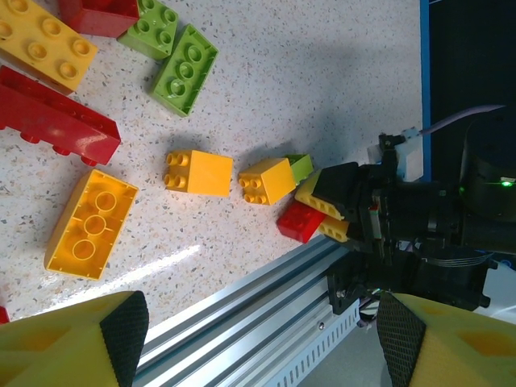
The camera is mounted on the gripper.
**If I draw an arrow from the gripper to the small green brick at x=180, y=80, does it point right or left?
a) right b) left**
b) left

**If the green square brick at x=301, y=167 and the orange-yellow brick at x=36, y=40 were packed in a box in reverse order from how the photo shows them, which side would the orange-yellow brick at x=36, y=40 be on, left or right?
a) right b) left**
a) right

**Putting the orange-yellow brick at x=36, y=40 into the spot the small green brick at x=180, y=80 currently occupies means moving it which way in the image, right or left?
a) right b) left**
a) right

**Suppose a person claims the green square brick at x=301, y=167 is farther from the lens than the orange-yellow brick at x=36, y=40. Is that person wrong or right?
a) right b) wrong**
a) right

